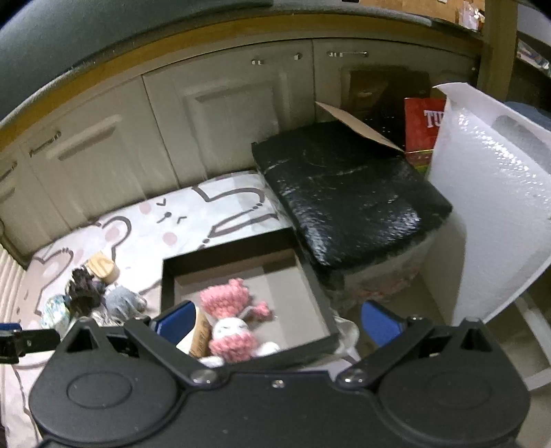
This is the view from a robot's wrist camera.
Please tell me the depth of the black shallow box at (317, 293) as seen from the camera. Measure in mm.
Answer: roughly 314 millimetres
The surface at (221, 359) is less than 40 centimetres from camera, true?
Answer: yes
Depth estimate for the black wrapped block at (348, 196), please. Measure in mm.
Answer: roughly 376 millimetres
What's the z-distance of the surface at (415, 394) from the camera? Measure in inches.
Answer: roughly 1.7 inches
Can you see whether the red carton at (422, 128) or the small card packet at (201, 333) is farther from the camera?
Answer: the red carton
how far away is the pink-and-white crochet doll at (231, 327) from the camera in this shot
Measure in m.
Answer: roughly 0.281 metres
